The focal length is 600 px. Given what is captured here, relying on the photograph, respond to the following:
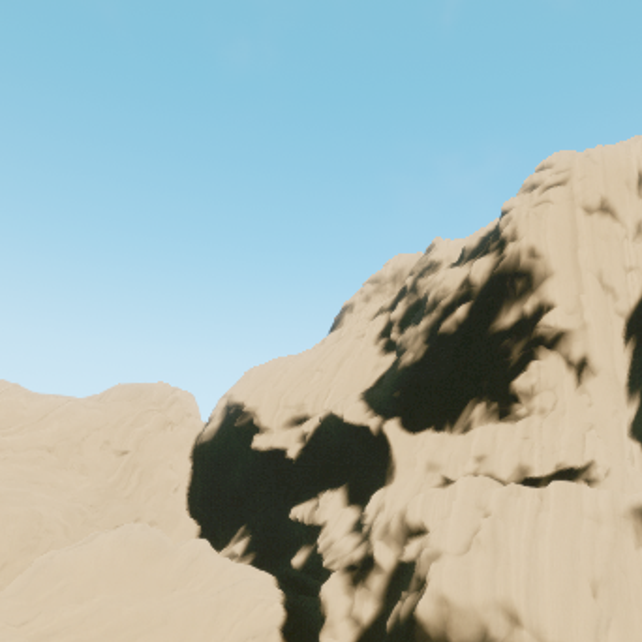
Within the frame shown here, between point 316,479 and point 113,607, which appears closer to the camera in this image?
point 113,607

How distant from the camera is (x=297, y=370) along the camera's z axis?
4842 cm

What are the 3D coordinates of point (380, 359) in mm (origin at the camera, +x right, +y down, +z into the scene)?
(4627, 3012, 44912)

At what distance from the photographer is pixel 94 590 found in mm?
32397

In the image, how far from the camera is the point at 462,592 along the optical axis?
22711 millimetres

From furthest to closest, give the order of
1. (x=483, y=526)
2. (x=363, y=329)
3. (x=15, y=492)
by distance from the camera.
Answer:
(x=363, y=329) > (x=15, y=492) > (x=483, y=526)

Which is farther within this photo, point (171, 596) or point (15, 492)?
point (15, 492)

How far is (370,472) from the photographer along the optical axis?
34867 mm

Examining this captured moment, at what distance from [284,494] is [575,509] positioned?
72.9ft

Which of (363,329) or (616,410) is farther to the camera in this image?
(363,329)

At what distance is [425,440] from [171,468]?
25042 mm

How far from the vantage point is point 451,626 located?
22.8 meters

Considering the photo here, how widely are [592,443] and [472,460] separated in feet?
19.0

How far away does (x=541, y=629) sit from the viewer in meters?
21.7

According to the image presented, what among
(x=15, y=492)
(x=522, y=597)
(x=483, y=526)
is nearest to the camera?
(x=522, y=597)

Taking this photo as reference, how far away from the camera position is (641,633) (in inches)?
837

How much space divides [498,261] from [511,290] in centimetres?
205

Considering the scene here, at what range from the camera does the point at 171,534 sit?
46.2 meters

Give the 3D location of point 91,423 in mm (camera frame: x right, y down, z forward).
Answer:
(-18264, 8387, 49931)

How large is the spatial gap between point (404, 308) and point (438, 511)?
70.6ft

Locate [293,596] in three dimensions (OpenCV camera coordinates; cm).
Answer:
(-144, 1606, 3482)

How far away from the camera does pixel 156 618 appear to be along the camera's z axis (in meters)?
31.0

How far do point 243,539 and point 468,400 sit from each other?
816 inches
